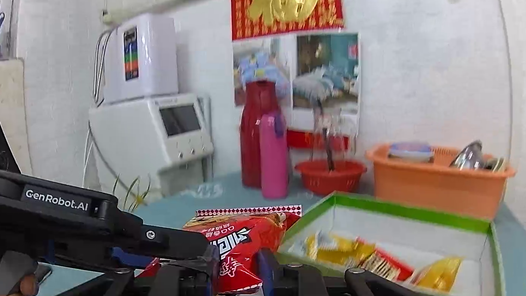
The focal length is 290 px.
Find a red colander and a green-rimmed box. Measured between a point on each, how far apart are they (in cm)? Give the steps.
Red colander: pixel (322, 181), depth ≈ 59.1 cm
Green-rimmed box: pixel (419, 236), depth ≈ 34.2 cm
Offset in the image plane ≈ 11.2 cm
Depth offset = 59.1 - 34.2 = 24.9 cm
Distance = √(offset in the image plane² + depth offset²) = √(11.2² + 24.9²) = 27.3 cm
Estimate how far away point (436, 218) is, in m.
0.323
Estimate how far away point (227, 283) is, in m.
0.134
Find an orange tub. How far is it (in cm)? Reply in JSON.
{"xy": [434, 185], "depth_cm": 38.6}
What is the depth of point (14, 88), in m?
0.709
